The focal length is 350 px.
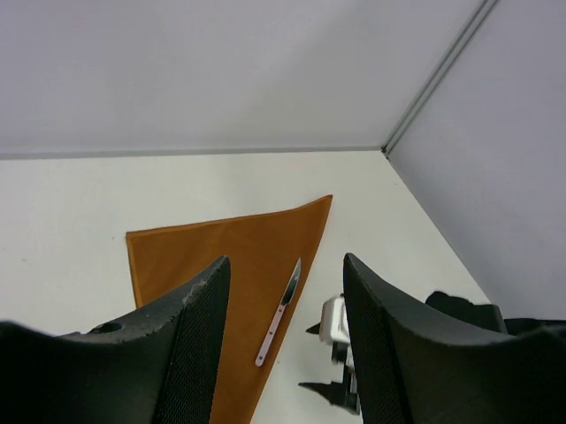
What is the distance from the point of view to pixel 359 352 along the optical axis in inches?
4.35

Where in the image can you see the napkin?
[221, 255]

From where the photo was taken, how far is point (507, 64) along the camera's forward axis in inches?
31.20

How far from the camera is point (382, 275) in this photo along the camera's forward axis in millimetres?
762

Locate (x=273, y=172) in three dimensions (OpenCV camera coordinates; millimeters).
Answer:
(-35, -101, 857)

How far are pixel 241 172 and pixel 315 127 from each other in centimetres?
26.0

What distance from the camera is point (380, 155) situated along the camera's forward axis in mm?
1068

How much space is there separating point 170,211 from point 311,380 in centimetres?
40.7

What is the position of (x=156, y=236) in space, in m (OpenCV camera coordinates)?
(-0.242, 0.042, 0.637)

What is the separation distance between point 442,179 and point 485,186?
0.411 ft

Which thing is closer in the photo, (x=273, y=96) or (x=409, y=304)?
(x=409, y=304)

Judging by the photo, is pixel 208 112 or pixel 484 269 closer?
pixel 208 112

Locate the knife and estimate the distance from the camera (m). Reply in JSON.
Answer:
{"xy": [280, 312], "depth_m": 0.622}

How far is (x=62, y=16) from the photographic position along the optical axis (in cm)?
52.8

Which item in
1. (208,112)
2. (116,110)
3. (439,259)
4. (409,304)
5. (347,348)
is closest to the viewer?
(409,304)

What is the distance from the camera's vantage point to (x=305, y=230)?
2.511 ft

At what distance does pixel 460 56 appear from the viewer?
34.95 inches

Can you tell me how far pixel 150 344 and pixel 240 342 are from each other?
53.9cm

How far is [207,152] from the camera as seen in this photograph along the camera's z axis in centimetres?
85.1
